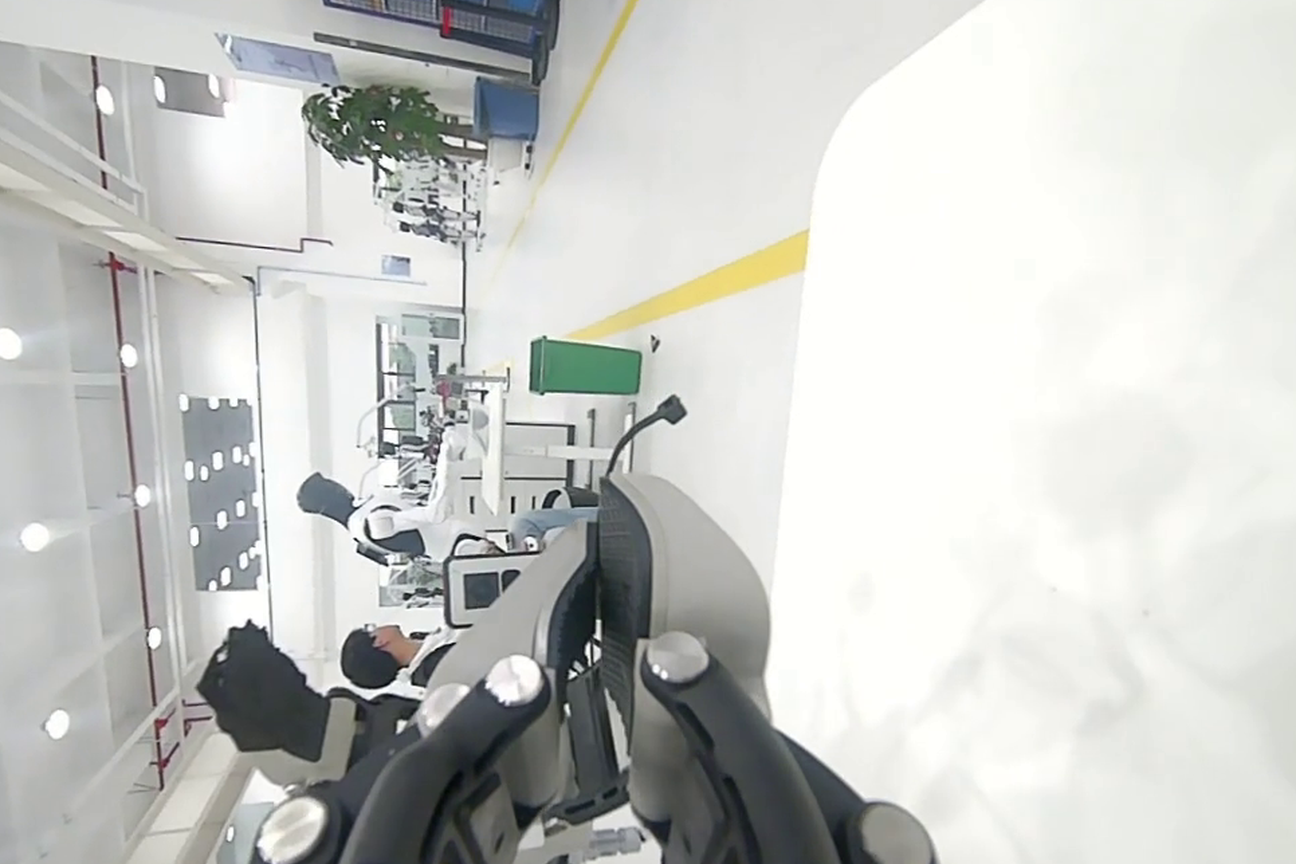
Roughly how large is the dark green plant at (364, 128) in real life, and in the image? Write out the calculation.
Physical size ≈ 112.6 cm
Edge pixels: (307, 128), (451, 128)
Apparent size = 451 − 307 = 144 px
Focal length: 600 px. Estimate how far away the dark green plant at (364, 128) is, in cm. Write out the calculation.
Distance = focal length × physical size ÷ apparent size = 600 × 112.6 ÷ 144 = 469.2 cm
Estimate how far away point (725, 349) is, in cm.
193.5
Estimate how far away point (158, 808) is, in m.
5.906
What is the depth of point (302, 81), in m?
4.526
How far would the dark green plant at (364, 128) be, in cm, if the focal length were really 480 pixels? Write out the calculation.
Distance = focal length × physical size ÷ apparent size = 480 × 112.6 ÷ 144 = 375.3 cm
